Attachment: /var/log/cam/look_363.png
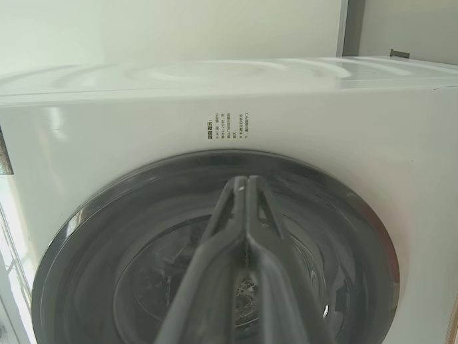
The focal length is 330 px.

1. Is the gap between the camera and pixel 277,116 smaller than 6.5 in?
Nope.
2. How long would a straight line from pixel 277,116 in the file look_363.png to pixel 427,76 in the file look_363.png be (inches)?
~9.6 in.
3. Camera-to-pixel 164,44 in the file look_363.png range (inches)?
~35.0 in.
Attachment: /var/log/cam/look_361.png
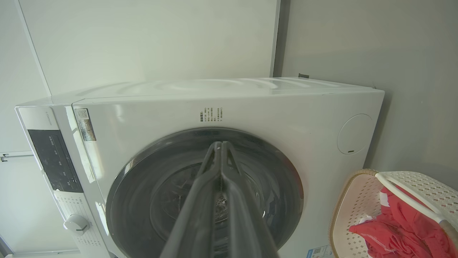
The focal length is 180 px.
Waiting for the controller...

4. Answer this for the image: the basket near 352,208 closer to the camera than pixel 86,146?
Nope.
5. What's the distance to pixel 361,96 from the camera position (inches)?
~16.3 in.
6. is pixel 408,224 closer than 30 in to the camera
Yep.
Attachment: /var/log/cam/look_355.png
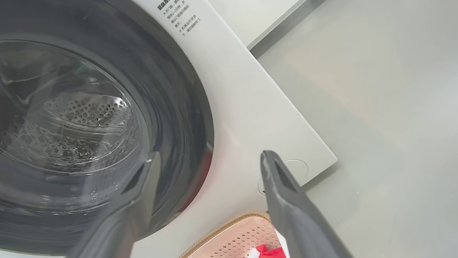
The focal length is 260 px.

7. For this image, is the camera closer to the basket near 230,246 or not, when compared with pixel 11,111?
Nope.
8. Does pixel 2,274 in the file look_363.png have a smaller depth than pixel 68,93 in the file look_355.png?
Nope.
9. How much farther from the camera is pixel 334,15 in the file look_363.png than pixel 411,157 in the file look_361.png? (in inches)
19.2 in.
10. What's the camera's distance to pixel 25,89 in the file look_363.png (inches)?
~16.7 in.
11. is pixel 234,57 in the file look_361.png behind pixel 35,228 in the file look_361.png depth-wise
Nope.
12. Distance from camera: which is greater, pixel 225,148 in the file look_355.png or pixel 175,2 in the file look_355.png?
Pixel 225,148 in the file look_355.png.
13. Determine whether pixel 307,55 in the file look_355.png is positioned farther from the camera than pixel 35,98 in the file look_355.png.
Yep.
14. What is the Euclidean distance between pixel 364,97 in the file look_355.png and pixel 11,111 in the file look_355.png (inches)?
~28.2 in.
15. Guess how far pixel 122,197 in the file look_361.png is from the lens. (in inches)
~15.5 in.
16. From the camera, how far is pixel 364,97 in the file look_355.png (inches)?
~25.6 in.
